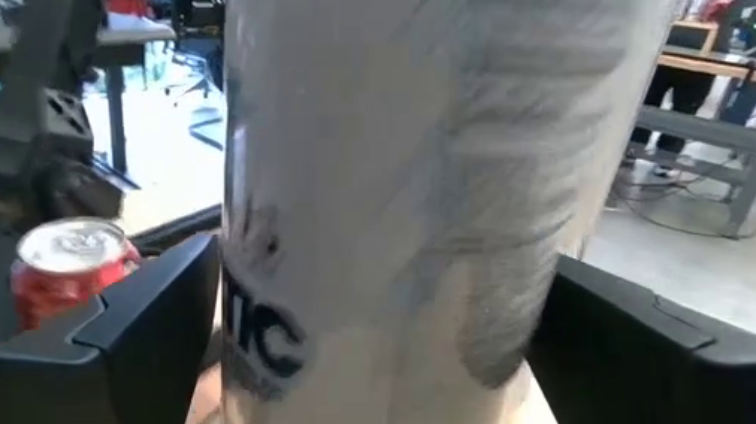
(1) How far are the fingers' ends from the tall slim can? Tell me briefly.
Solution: About 4.7 centimetres straight-line.
